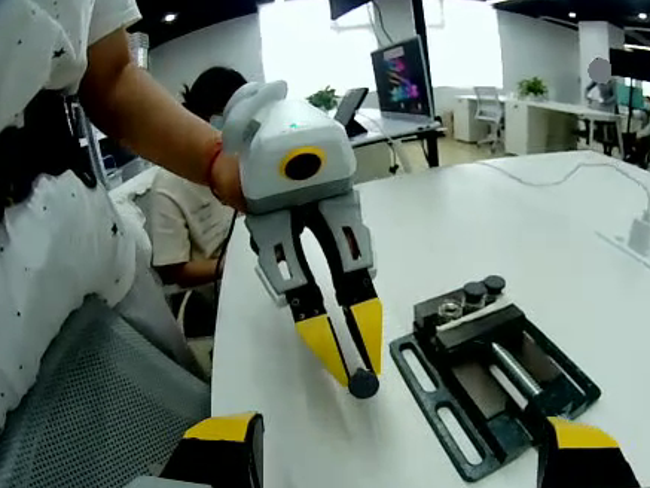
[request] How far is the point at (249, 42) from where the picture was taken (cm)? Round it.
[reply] 351 cm
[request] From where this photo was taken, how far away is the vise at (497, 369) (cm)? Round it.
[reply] 20 cm
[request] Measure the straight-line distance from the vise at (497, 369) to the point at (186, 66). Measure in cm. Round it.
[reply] 463 cm
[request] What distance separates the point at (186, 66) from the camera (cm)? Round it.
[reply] 350 cm
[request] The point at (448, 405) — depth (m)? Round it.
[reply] 0.21 m
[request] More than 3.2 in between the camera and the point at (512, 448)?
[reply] yes
